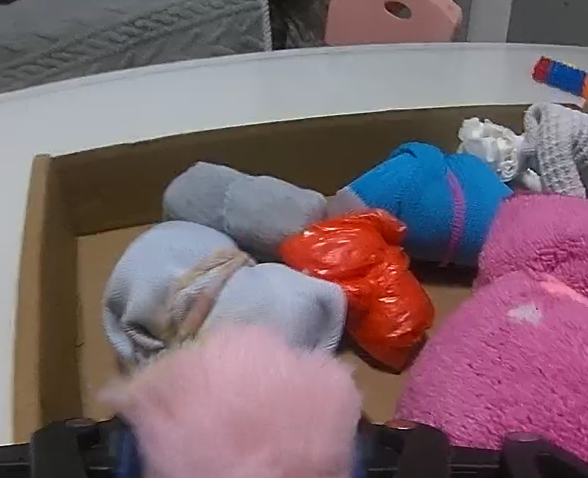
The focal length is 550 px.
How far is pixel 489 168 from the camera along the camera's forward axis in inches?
9.22

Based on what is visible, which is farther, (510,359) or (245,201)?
(245,201)

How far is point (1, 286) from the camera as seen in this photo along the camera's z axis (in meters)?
0.233

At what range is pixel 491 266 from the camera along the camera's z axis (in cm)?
17.1

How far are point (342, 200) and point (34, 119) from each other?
0.869 ft

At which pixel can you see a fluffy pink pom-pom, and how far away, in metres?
(246, 436), 0.106 metres

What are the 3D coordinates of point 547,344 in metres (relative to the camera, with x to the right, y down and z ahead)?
(0.066, 0.026, 0.132)

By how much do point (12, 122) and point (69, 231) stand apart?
0.604 ft

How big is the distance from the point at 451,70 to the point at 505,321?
38.6 cm

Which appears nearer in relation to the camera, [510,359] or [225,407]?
[225,407]

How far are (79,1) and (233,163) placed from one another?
902 mm

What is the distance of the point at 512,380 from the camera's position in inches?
5.01

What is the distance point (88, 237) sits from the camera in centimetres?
25.5

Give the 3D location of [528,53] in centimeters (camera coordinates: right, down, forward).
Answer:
(26.1, -20.6, 55.2)

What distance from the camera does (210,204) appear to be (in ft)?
0.733

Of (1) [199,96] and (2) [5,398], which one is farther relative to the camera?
(1) [199,96]

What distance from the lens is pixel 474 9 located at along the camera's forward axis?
1.493m

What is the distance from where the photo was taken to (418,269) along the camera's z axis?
247 mm

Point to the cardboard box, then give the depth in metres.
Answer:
[46, 288], 0.169 metres
